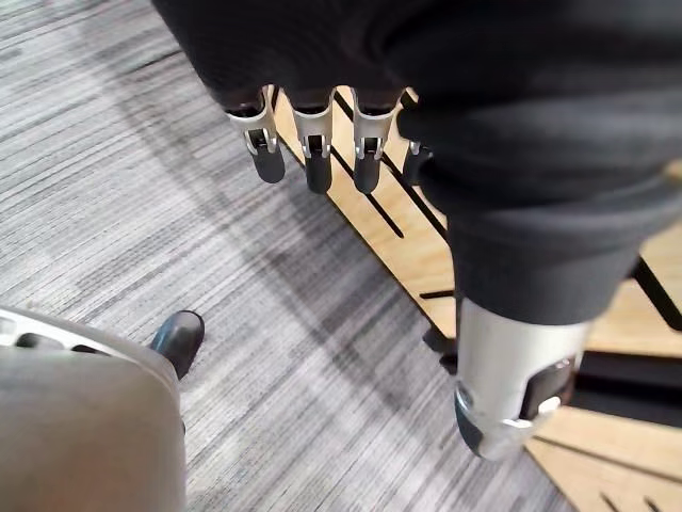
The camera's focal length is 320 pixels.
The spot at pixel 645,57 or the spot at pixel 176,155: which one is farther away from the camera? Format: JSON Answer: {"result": "spot at pixel 176,155"}
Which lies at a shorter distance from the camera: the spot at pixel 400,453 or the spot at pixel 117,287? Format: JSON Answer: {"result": "spot at pixel 117,287"}
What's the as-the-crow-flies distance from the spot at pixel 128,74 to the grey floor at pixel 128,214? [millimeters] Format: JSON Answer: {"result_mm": 299}
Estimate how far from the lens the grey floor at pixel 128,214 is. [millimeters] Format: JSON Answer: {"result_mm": 591}
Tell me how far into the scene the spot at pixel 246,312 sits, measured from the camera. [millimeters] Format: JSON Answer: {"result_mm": 614}
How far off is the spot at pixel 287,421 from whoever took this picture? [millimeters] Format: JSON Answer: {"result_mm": 594}
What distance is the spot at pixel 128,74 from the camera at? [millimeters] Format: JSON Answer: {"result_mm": 644}
